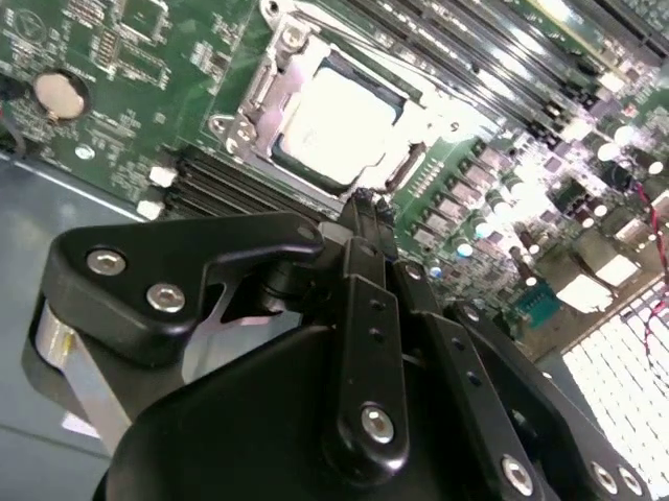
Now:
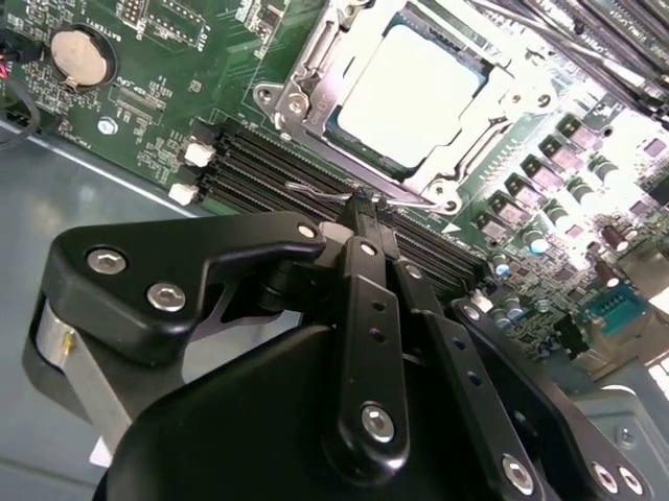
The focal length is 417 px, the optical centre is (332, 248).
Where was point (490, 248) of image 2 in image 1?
[425, 254]
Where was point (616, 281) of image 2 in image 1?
[534, 280]
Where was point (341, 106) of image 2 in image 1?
[283, 134]
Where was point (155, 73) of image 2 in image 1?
[125, 108]
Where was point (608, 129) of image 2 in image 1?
[512, 150]
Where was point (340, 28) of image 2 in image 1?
[278, 70]
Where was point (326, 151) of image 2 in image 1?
[274, 172]
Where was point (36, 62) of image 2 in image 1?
[22, 99]
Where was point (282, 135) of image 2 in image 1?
[236, 158]
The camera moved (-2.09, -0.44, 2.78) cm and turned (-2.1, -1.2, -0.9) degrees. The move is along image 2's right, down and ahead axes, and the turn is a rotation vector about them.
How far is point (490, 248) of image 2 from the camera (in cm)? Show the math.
In image 1: (425, 254)
Lens distortion: small
Without the rotation = (425, 254) rotated by (2.1, 1.2, 0.9) degrees = (434, 240)
Parallax in x = 434 - 490 = -56 px
Pixels from centre = 434 - 332 = 102 px
Depth = (focal length * move right - pixels from centre * move ahead) / parallax = (417 * (-2.09) - 102 * 2.78) / (-56) = (-871.53 - 283.56) / (-56) = -1155.09 / (-56) = 20.6 cm
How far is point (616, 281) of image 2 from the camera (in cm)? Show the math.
In image 1: (534, 280)
Lens distortion: small
Without the rotation = (534, 280) rotated by (2.1, 1.2, 0.9) degrees = (544, 268)
Parallax in x = 544 - 616 = -72 px
Pixels from centre = 544 - 332 = 212 px
Depth = (focal length * move right - pixels from centre * move ahead) / parallax = (417 * (-2.09) - 212 * 2.78) / (-72) = (-871.53 - 589.36) / (-72) = -1460.89 / (-72) = 20.3 cm
